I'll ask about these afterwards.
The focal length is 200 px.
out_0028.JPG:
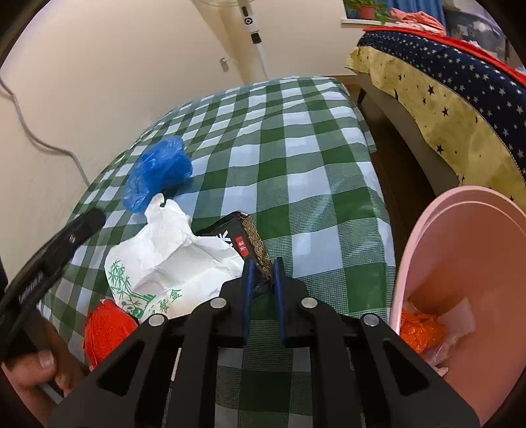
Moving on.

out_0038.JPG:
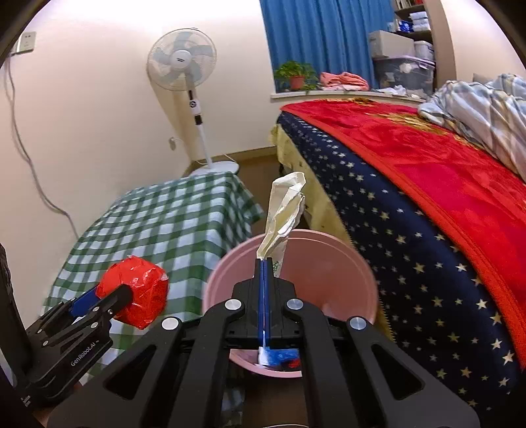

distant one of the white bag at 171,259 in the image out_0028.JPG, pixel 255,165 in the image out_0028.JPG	pixel 255,165 in the image out_0028.JPG
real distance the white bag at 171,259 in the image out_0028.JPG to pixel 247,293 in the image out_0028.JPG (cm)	6
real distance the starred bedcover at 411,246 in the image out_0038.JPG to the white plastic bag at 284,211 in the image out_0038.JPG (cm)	14
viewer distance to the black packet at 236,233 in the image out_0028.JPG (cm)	14
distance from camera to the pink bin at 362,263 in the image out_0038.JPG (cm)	27
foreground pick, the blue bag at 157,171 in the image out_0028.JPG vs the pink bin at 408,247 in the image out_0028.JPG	pink bin
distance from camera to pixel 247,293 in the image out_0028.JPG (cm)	9
